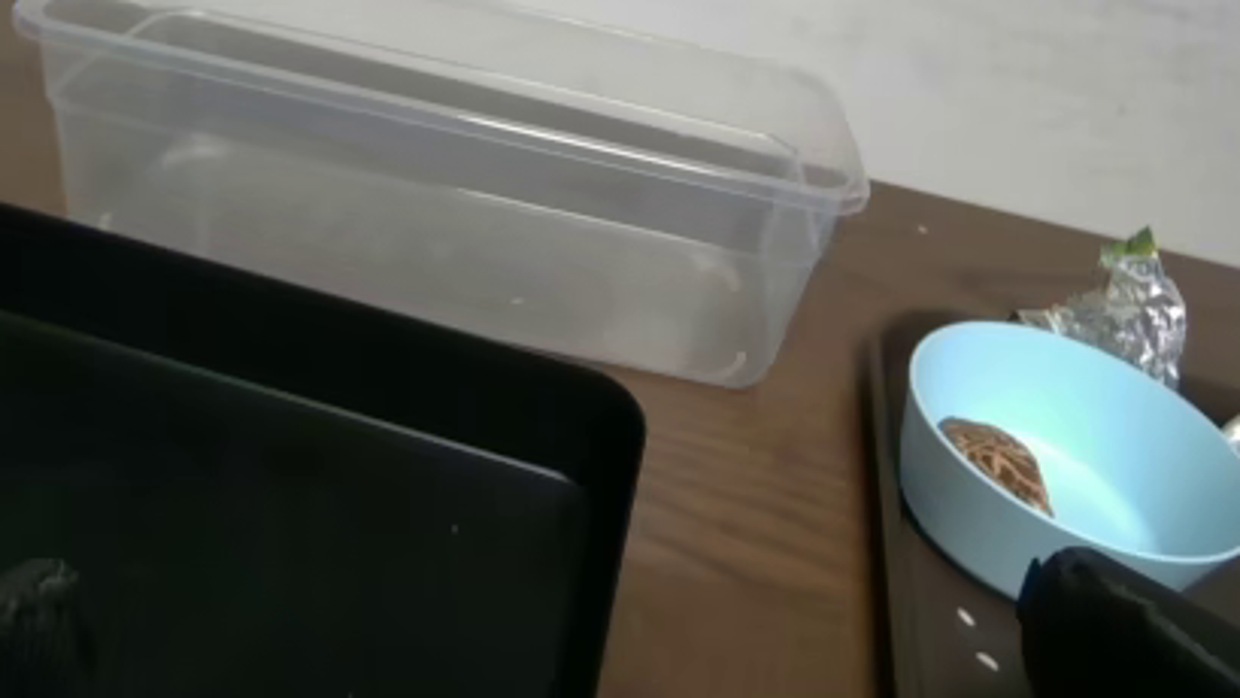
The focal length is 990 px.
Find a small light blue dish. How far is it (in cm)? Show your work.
Position in the image: (1150, 487)
Endpoints: (901, 459), (1238, 459)
Apparent size = 1238 - 901 = 337 px
Real size: about 11.8 cm
Distance from the camera = focal length * real size / apparent size = 990 * 11.8 / 337 = 34.7 cm
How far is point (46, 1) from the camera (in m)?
0.352
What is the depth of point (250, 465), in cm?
31.6
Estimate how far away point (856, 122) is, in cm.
59.7
